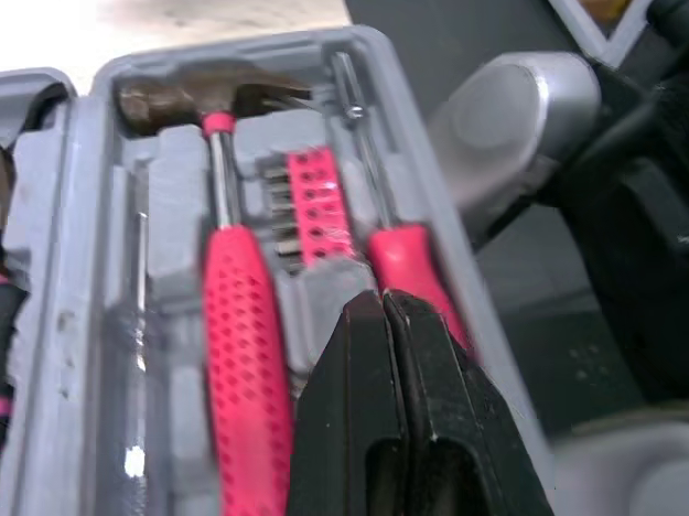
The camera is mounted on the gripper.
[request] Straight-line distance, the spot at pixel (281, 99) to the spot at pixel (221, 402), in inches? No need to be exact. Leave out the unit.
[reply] 4
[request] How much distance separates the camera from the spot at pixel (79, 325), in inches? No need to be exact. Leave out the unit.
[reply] 5
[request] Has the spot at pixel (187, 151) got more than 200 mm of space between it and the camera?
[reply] No
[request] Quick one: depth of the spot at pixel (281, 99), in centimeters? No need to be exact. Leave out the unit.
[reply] 16
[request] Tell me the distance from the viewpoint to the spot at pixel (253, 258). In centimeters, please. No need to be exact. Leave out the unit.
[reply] 13
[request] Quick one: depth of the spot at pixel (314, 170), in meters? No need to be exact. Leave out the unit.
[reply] 0.14
